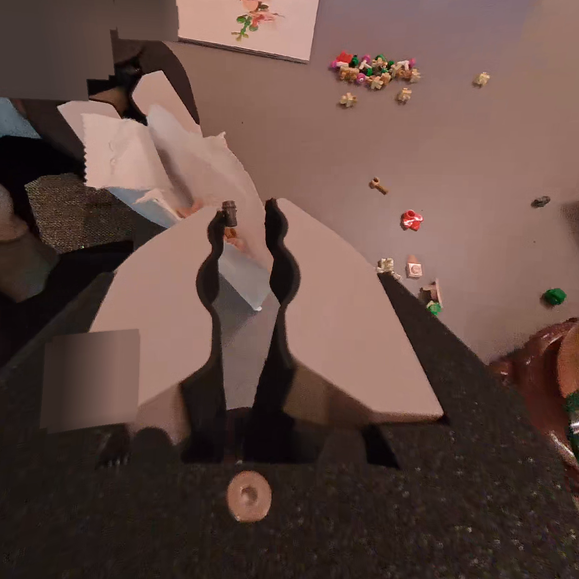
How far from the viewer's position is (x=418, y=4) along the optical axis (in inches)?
14.50

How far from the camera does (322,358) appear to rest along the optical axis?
7.6 cm

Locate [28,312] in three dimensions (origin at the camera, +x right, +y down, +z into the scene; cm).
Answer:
(-23.9, 1.9, 32.2)

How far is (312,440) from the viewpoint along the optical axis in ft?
0.69

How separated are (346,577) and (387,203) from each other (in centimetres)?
25.3

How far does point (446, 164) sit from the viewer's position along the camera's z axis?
11.61 inches

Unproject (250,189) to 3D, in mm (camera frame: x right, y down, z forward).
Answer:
(-18, -43, 153)

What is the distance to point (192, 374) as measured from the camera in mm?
70

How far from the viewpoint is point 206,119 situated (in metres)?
0.28

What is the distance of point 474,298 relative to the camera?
0.26 meters

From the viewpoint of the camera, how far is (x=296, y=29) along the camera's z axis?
0.33 m

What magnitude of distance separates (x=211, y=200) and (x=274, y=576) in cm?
14.3

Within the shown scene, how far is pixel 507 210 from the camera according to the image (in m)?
0.29

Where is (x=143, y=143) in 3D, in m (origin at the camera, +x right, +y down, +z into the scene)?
(-0.074, -0.074, 0.171)

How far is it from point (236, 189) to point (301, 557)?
0.425 feet
